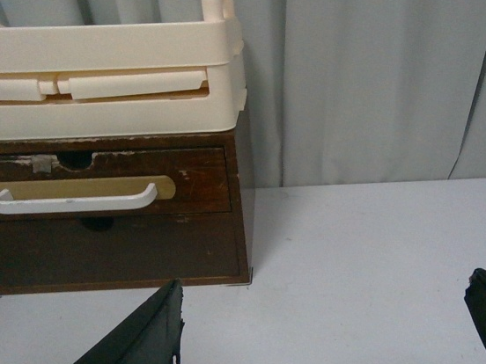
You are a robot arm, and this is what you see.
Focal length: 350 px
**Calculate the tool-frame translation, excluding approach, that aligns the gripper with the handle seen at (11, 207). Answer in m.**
0.292 metres left; 0.116 metres down

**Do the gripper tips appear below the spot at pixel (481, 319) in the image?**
no

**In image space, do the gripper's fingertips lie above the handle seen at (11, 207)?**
no

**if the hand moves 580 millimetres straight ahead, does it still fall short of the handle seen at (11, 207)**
no

